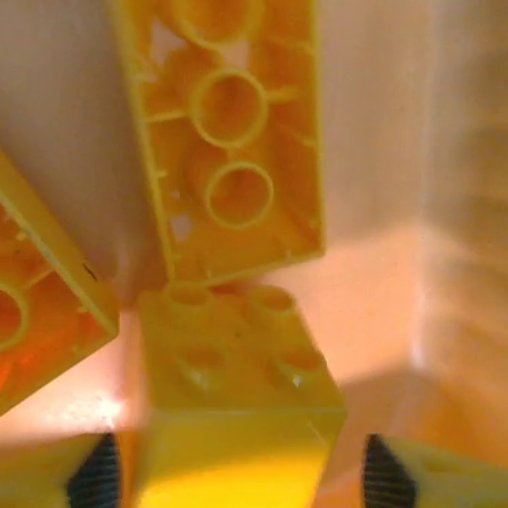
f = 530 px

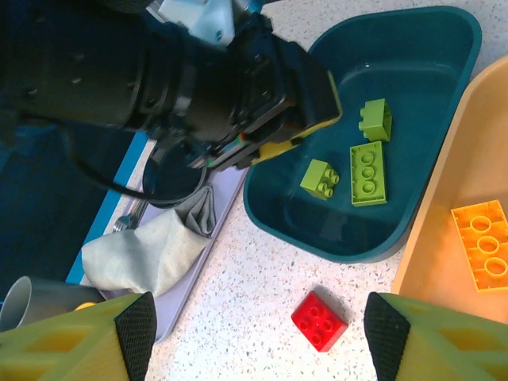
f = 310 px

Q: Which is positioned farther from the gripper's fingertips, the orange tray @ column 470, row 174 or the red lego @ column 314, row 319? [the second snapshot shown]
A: orange tray
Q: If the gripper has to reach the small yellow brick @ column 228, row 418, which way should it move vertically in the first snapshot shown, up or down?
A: up
